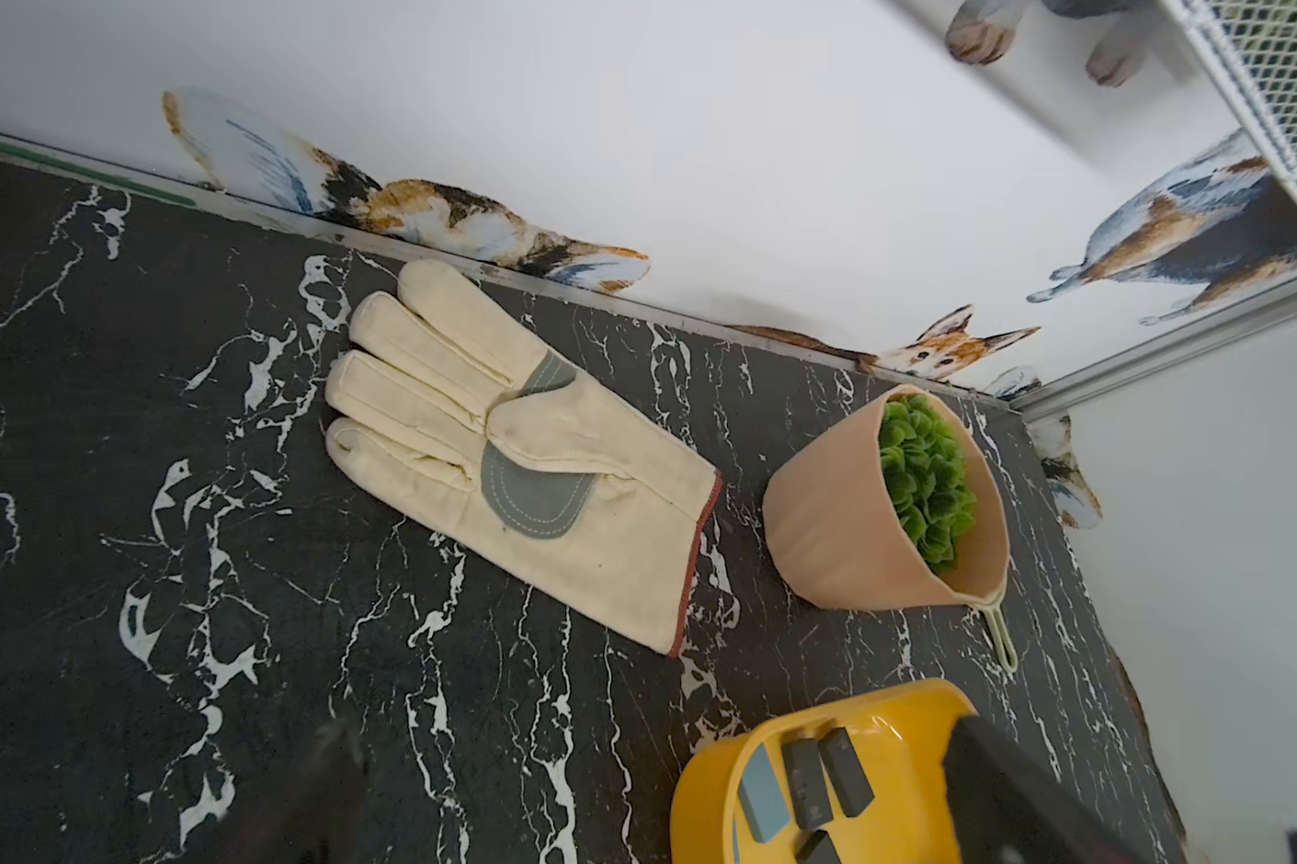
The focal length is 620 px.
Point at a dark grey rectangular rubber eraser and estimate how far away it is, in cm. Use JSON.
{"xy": [819, 861], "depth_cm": 36.9}
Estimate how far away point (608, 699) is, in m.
0.346
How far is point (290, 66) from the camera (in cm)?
29.4
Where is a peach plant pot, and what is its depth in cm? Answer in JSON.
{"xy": [849, 562], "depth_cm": 37.9}
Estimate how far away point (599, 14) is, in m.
0.295
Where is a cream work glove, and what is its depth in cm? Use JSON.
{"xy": [482, 436], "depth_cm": 35.1}
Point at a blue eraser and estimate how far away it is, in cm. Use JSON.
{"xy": [757, 812], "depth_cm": 35.8}
